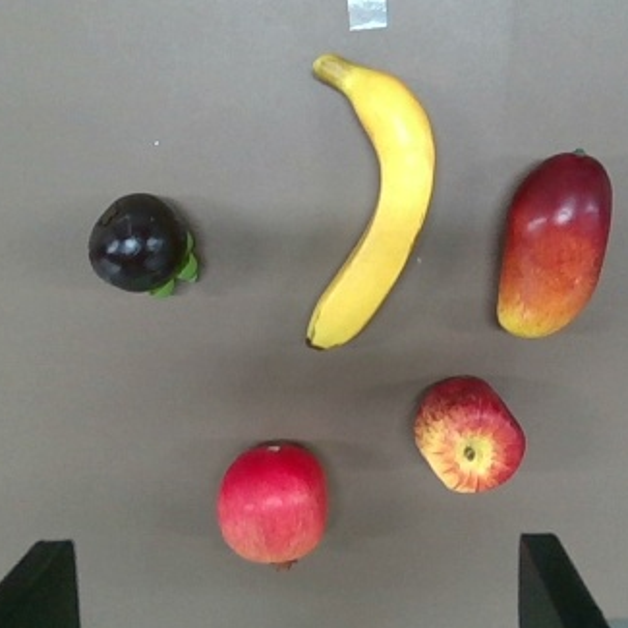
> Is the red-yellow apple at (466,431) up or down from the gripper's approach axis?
Down
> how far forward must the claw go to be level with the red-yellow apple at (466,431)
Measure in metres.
0.304 metres
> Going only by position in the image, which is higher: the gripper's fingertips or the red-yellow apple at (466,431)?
The red-yellow apple at (466,431)
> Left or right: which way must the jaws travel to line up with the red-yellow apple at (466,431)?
Right
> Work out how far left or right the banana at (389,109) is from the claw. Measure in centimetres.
Right 3.4 centimetres
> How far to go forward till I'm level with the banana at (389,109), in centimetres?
30.4 centimetres
